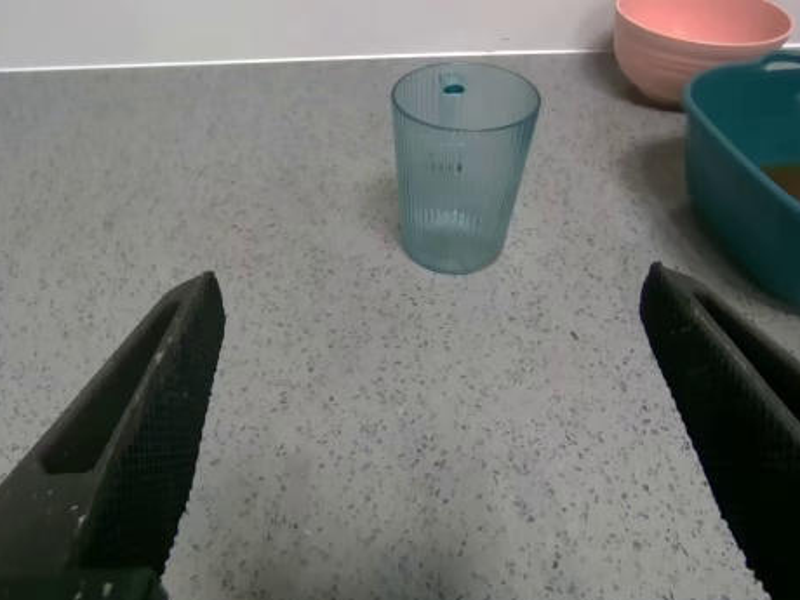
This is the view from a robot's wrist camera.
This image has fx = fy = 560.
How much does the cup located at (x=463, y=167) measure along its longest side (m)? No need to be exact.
0.13 m.
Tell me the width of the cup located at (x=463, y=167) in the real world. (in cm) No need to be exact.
7 cm.
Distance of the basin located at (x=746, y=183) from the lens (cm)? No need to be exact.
32 cm.
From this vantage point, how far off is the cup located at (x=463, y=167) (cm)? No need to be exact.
31 cm.
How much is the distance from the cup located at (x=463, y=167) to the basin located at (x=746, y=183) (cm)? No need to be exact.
16 cm.
